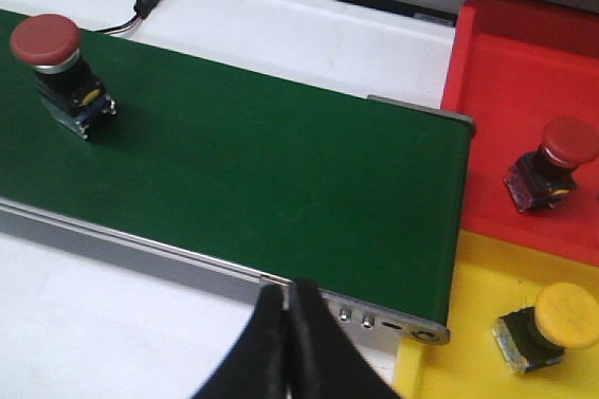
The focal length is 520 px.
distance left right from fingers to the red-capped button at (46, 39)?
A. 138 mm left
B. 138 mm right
A
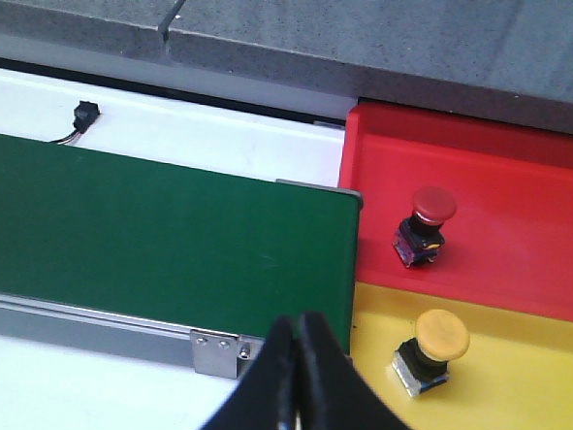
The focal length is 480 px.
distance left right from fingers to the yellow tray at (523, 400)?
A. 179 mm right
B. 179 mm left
A
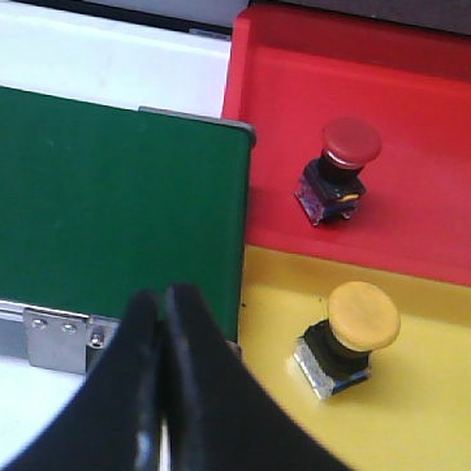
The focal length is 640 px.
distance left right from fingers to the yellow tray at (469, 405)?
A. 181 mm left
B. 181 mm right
B
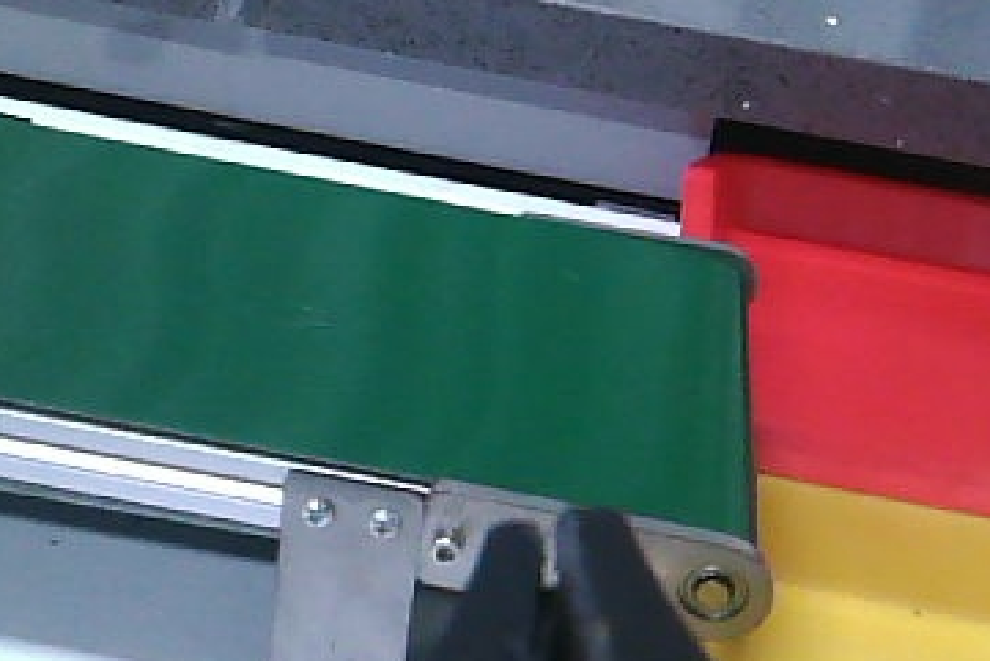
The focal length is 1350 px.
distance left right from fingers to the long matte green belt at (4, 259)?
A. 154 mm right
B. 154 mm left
B
